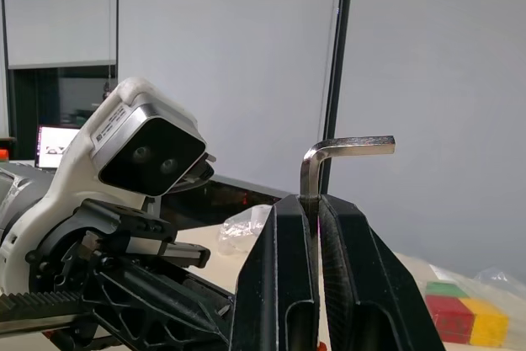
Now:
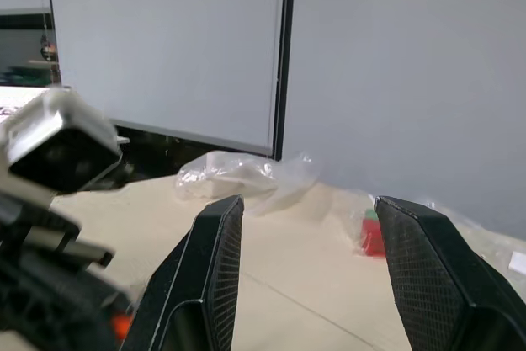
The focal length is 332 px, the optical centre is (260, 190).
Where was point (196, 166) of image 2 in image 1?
[241, 220]
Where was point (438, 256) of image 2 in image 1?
on the gripper
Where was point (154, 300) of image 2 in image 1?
on the gripper
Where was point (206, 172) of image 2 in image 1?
[251, 227]
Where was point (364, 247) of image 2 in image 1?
hidden
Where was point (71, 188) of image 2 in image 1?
moved
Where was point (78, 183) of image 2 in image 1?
moved
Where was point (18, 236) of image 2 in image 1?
moved
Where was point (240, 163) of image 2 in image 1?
hidden
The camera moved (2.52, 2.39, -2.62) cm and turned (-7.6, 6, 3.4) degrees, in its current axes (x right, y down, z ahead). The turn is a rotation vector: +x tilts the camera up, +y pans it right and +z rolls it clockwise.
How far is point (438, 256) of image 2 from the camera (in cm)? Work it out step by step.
Match in image 1: it moves with the camera, so can't triangulate
Depth by eye ≈ 6.5 cm
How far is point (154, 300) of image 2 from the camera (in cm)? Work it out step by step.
Match in image 1: it moves with the camera, so can't triangulate
Depth by eye ≈ 6.1 cm
